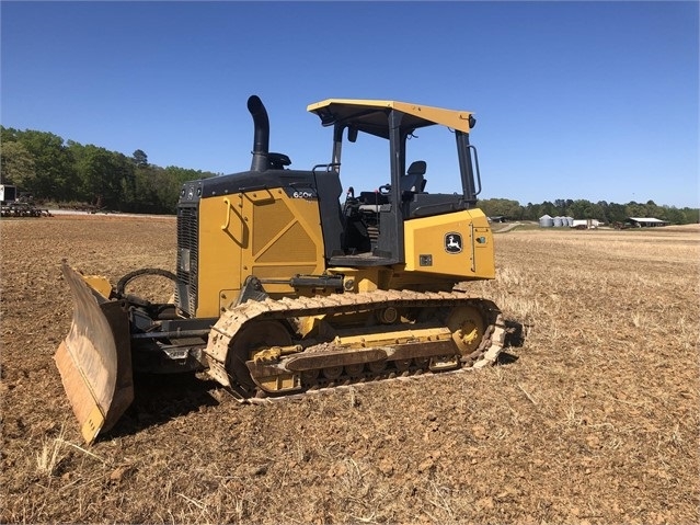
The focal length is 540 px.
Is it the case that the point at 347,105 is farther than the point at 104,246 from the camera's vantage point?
No

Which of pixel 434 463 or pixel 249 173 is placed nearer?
pixel 434 463

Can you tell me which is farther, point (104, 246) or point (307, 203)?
point (104, 246)

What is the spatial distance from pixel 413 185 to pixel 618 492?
4.27m

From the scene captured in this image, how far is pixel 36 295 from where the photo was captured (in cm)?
1065

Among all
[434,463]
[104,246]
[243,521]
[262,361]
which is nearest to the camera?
[243,521]

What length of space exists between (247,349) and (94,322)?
1.63 m

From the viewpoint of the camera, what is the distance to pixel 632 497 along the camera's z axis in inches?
154

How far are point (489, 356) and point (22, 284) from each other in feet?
32.8

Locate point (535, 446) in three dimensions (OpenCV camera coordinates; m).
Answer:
(1.61, 1.60, 4.68)

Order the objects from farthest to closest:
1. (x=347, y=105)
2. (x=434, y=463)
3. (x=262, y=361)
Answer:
(x=347, y=105) → (x=262, y=361) → (x=434, y=463)

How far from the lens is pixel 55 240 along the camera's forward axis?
22859 mm

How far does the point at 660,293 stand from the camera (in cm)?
1362

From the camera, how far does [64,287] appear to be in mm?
11617

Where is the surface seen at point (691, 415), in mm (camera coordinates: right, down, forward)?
(3457, 1551, 5453)

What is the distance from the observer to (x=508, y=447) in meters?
4.66

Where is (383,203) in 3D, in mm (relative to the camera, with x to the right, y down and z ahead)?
(448, -780, 7109)

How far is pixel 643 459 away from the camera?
4.48 metres

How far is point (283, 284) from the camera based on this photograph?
6.53 meters

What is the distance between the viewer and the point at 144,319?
634 cm

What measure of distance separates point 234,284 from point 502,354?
389 cm

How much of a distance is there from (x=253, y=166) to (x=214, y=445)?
11.3 ft

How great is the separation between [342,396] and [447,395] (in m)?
1.16
